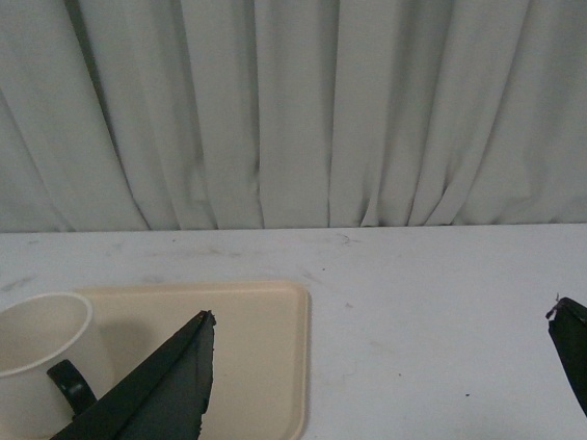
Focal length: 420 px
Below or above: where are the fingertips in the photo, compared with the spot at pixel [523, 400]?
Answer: In the photo, the fingertips are above the spot at pixel [523, 400].
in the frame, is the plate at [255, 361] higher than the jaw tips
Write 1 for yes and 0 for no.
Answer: 0.
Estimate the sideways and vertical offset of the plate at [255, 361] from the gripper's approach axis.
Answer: It's 0.088 m left and 0.265 m down in the gripper's frame.
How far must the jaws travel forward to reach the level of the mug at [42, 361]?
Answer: It's 0.138 m.
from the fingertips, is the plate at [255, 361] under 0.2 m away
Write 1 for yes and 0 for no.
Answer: 0
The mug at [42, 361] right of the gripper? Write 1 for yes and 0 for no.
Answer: 0
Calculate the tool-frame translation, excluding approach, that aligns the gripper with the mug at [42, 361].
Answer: To center the mug at [42, 361] on the tool axis, the gripper moves 0.228 m left and 0.177 m down.
